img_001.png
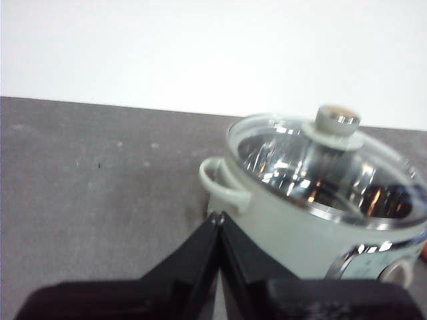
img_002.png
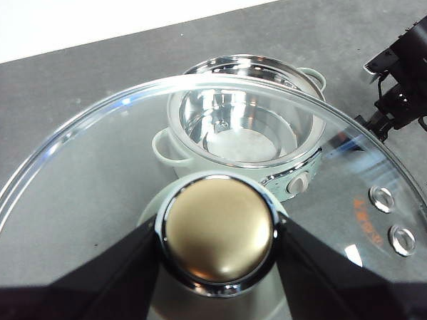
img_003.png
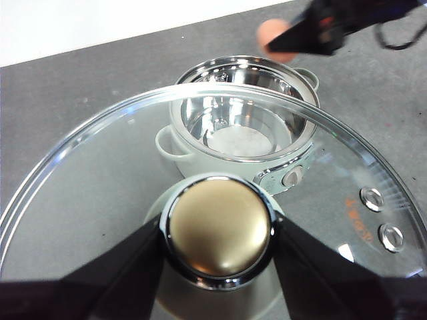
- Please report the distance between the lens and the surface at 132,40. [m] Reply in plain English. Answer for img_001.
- About 0.69 metres.
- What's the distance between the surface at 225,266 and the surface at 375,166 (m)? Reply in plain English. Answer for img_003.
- I'd say 0.13 metres.
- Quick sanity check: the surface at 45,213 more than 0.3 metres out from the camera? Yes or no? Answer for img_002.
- Yes
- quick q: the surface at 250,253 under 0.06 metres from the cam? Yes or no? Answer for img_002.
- No
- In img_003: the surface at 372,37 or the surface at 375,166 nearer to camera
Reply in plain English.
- the surface at 375,166
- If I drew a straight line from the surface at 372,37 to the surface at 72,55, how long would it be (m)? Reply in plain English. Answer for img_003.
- ~0.79 metres
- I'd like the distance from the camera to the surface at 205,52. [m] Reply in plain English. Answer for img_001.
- The camera is 0.74 metres from the surface at 205,52.
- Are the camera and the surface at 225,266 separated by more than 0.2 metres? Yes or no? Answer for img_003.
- No
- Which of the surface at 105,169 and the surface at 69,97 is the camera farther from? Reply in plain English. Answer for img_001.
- It would be the surface at 69,97.
